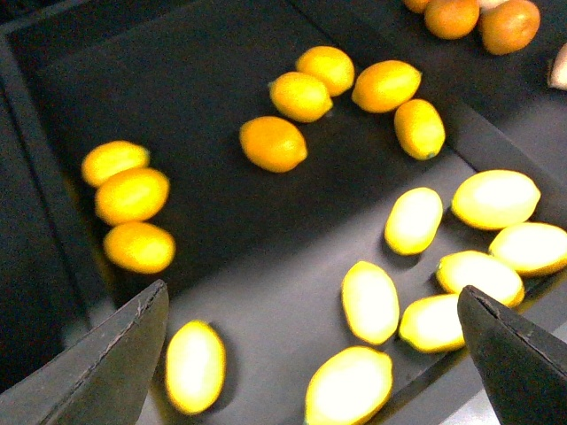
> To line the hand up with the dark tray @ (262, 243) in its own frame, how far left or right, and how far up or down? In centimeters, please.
3.5 centimetres left, then 17.7 centimetres down
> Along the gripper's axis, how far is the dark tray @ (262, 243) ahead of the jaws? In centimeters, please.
around 28.5 centimetres
